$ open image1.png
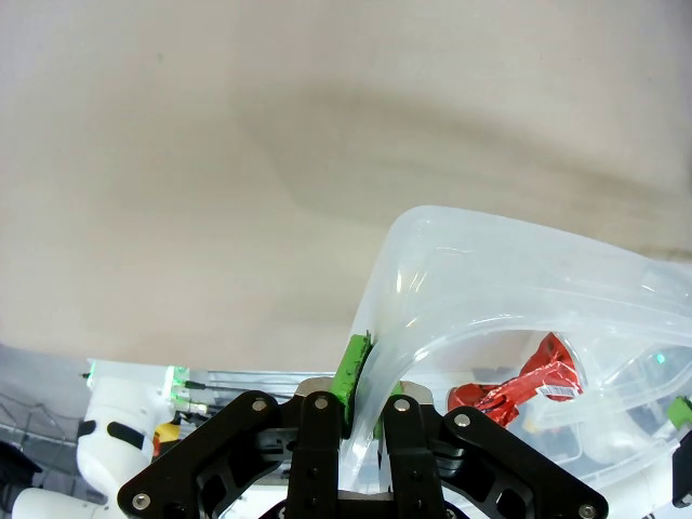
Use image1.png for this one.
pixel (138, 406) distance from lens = 49 cm
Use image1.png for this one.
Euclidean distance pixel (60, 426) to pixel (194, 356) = 266 cm
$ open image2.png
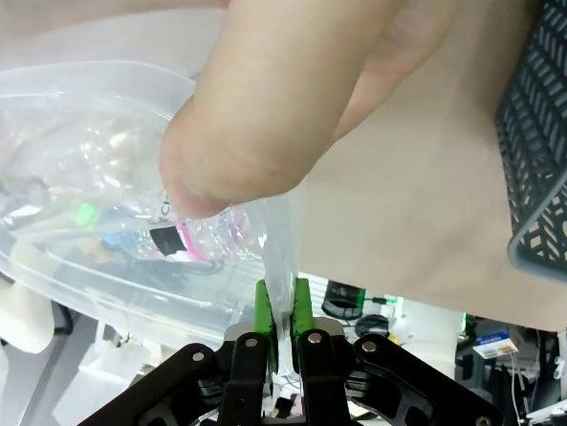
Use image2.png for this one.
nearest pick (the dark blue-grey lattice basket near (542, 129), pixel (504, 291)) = the dark blue-grey lattice basket near (542, 129)
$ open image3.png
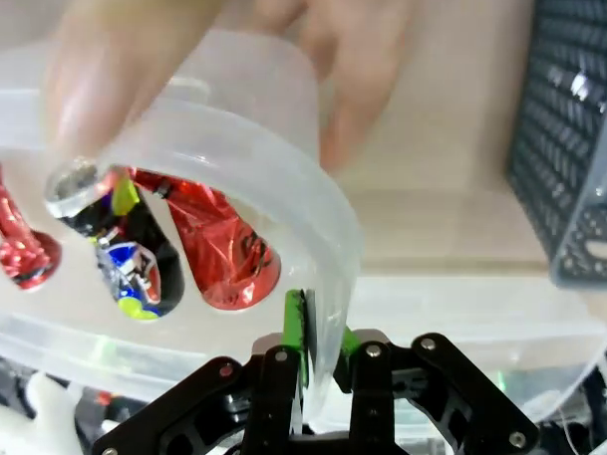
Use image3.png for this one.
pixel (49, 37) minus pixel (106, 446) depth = 18 cm
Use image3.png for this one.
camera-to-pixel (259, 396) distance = 9 cm
